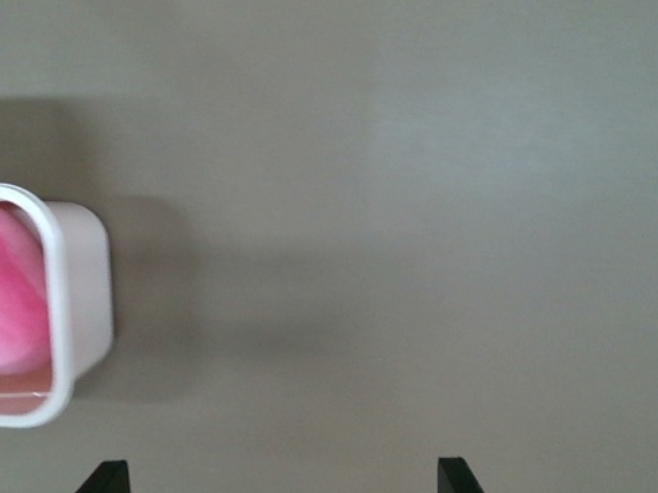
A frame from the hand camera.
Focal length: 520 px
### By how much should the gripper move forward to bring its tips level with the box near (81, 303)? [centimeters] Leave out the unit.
36.0

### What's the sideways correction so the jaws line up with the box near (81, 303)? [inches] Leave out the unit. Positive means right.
-8.8

